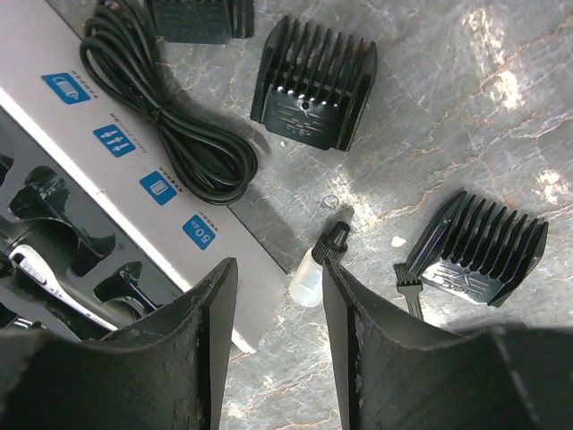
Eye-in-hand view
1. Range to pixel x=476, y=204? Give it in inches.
6.3 in
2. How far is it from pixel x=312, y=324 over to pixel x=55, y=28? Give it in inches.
8.5 in
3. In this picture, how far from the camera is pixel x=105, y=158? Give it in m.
0.153 m
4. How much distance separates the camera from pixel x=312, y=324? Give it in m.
0.230 m
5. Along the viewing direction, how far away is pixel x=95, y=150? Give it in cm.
15.1 cm
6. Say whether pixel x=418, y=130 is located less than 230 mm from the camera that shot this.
Yes
